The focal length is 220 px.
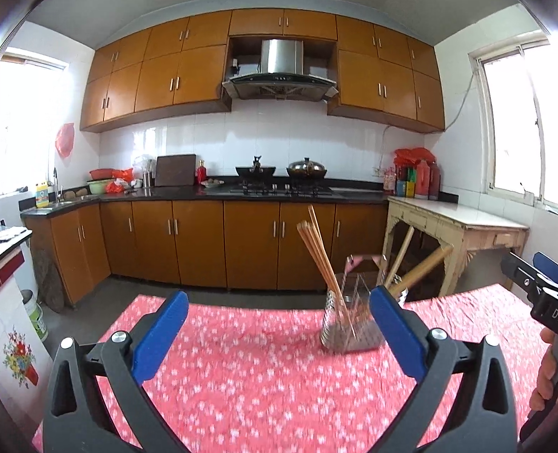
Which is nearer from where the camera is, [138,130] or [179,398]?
[179,398]

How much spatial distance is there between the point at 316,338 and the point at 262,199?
112.1cm

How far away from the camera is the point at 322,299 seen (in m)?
1.570

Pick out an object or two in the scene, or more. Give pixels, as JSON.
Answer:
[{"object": "white cabinet", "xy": [14, 333]}]

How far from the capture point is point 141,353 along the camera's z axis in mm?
63

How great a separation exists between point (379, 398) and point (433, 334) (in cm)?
29.8

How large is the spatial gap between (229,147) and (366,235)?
1377 millimetres

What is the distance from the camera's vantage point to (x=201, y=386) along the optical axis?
10.20 inches

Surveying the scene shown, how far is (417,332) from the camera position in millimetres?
69

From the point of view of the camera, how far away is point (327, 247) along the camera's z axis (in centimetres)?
152.6

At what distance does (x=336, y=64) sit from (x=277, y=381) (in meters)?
1.980

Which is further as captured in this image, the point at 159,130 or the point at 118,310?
the point at 159,130

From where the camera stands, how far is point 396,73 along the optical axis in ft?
4.466

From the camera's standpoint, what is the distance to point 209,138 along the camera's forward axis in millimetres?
1840

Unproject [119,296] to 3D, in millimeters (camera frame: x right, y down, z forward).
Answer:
(-1237, 542, 1306)

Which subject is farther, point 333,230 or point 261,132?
point 261,132

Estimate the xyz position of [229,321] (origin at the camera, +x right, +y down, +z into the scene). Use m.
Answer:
(-0.105, 0.204, 0.430)

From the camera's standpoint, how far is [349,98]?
143.2cm
